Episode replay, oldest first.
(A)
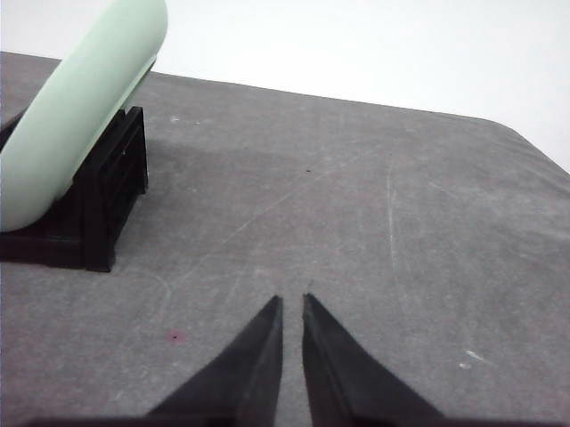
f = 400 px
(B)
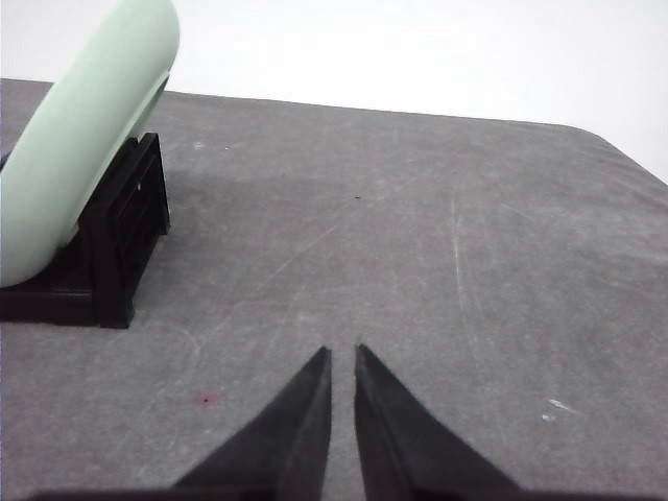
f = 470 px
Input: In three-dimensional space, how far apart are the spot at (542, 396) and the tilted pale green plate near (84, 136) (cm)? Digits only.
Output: 27.4
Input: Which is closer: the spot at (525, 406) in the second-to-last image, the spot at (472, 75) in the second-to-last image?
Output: spot at (525, 406) in the second-to-last image
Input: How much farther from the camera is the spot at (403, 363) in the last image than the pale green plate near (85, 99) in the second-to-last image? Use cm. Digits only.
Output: 8.4
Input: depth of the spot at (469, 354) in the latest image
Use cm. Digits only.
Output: 29.9
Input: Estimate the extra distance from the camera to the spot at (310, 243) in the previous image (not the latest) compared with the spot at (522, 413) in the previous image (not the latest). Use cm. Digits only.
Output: 11.0
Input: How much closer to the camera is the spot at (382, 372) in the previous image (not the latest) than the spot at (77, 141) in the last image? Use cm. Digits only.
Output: 12.3
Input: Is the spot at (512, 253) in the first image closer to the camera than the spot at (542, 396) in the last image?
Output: No.
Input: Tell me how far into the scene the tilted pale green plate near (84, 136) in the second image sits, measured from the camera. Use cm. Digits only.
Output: 20.5
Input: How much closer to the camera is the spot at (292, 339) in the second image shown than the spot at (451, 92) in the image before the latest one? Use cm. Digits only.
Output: 41.9
